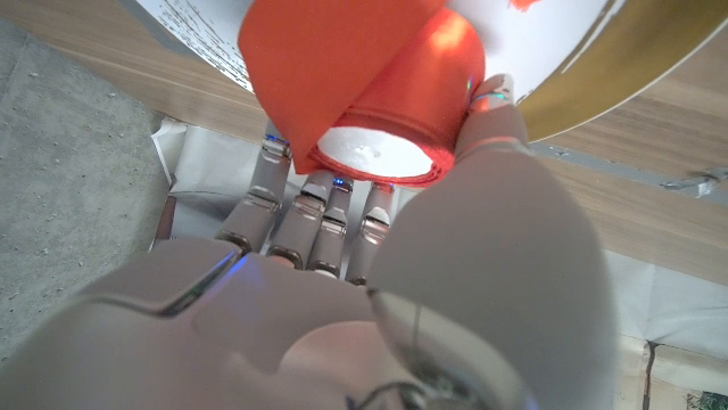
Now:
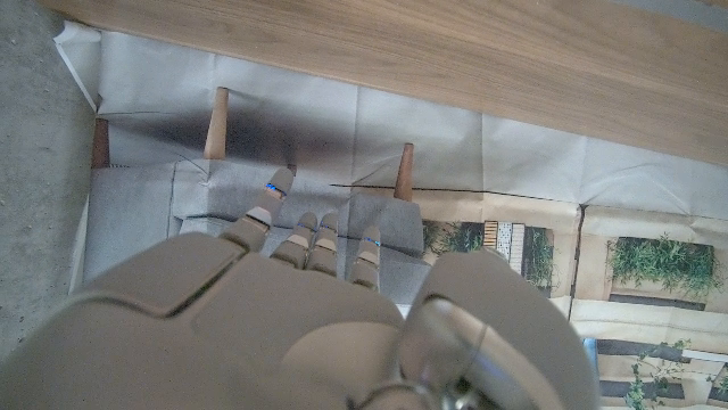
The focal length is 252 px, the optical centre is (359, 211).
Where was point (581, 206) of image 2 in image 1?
[650, 344]
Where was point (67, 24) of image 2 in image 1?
[164, 122]
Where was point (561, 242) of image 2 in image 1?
[624, 385]
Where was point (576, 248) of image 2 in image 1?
[644, 395]
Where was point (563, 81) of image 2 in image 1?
[626, 227]
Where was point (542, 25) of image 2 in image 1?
[601, 192]
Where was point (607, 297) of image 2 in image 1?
out of view
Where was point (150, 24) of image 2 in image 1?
[226, 127]
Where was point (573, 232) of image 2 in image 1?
[640, 375]
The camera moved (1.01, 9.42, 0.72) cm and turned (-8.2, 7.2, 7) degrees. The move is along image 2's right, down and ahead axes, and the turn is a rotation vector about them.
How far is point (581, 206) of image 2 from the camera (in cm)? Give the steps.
Match in image 1: (650, 344)
Lens distortion: small, but non-square pixels can throw off triangulation
Depth by eye ≈ 51.8 cm
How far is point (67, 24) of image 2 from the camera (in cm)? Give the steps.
Match in image 1: (164, 122)
Lens distortion: small, but non-square pixels can throw off triangulation
Depth by eye ≈ 37.0 cm
